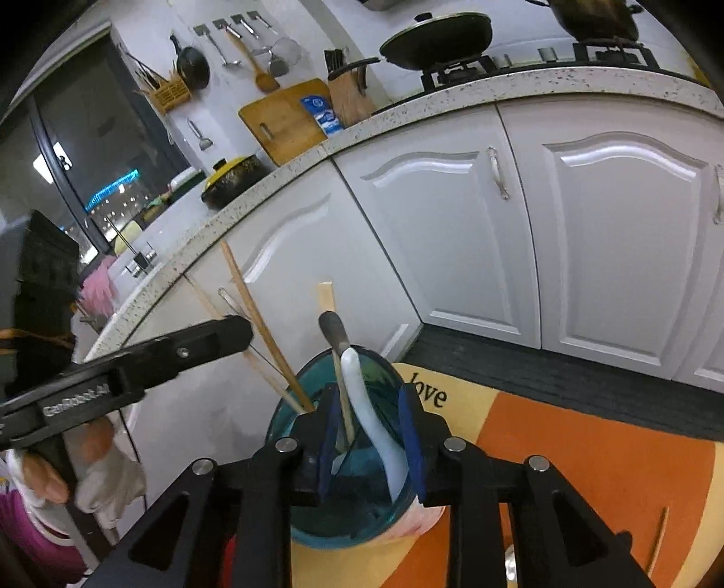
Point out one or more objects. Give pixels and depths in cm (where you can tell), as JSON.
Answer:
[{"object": "curved white spoon", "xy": [376, 430], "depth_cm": 14.6}, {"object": "dark-handled utensil", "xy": [334, 330], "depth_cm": 16.5}, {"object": "see-through teal cup", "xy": [344, 520]}]

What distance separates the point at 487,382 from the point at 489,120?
0.701m

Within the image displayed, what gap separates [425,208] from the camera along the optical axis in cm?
61.0

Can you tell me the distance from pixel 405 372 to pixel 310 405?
0.171 meters

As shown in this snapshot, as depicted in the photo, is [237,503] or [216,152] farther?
[216,152]

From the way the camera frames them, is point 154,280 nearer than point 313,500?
No

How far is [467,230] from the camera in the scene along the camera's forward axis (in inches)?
22.97

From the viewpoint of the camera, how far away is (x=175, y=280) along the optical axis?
460 mm

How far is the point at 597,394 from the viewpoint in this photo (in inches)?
21.36

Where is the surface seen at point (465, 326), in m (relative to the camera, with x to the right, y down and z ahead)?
(0.329, 0.016, 0.868)

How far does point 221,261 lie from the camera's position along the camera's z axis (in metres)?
0.521

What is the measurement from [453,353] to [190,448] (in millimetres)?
849

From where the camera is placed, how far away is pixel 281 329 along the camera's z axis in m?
0.657

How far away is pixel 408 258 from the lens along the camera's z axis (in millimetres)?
801

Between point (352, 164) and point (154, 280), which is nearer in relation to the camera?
point (154, 280)

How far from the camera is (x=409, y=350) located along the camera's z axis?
1022 millimetres

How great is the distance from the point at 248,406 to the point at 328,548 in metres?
0.580

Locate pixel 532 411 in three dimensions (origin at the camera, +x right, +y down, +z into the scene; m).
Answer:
(0.158, 0.084, 0.218)
